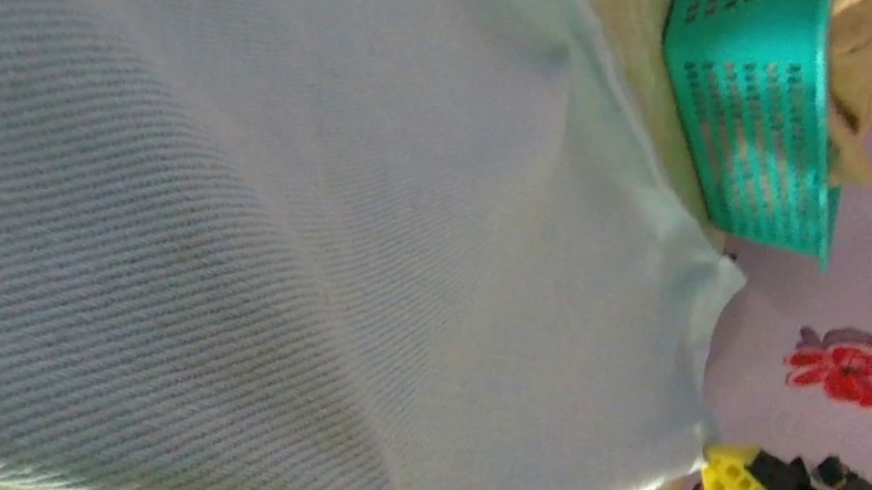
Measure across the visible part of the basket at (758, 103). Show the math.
Actual span ≈ 10.9 cm
Edges: (677, 108), (829, 110)
Span in the image = sqrt((829 - 677)^2 + (110 - 108)^2) = 152 px
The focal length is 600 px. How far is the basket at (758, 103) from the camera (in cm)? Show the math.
Depth = focal length * actual span / span in the image = 600 * 10.9 / 152 = 43.0 cm
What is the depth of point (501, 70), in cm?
25.1
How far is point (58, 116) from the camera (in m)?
0.092
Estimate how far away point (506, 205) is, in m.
0.247
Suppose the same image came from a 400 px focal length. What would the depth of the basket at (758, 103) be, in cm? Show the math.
Depth = focal length * actual span / span in the image = 400 * 10.9 / 152 = 28.7 cm
